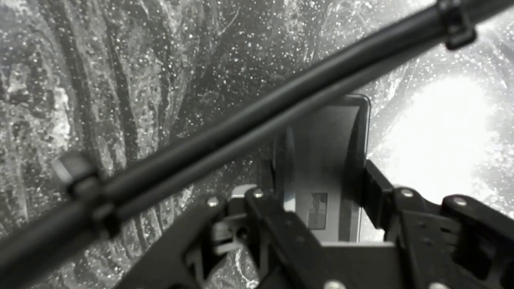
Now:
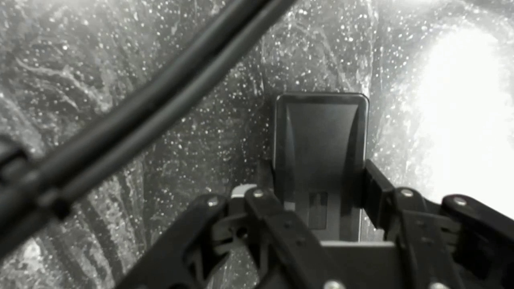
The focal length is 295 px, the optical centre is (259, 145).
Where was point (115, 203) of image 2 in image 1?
[151, 112]
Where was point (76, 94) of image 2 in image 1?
[150, 5]
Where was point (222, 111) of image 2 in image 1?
[270, 66]
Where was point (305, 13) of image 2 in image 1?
[369, 9]
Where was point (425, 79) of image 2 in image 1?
[440, 100]
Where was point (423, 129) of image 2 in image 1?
[424, 140]
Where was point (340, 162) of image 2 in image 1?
moved
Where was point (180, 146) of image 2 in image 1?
[224, 83]
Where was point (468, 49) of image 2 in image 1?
[482, 88]
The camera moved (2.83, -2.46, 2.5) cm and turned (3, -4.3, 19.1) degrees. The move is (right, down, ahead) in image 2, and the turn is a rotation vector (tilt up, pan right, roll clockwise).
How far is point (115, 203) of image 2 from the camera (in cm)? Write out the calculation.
In image 1: (151, 112)
Lens distortion: small
With the camera's turn undone = (151, 112) rotated by (-3, 4.3, -19.1) degrees = (173, 160)
Parallax in x = 173 - 115 = 58 px
Pixels from centre = 173 - 259 = -86 px
Depth = (focal length · move right - pixels from centre · move ahead) / parallax = (295 · 2.83 - (-86) · 2.5) / 58 = (834.85 - (-215)) / 58 = 1049.85 / 58 = 18.1 cm
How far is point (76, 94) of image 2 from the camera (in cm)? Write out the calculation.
In image 1: (150, 5)
Lens distortion: small
With the camera's turn undone = (150, 5) rotated by (-3, 4.3, -19.1) degrees = (141, 64)
Parallax in x = 141 - 76 = 65 px
Pixels from centre = 141 - 259 = -118 px
Depth = (focal length · move right - pixels from centre · move ahead) / parallax = (295 · 2.83 - (-118) · 2.5) / 65 = (834.85 - (-295)) / 65 = 1129.85 / 65 = 17.4 cm
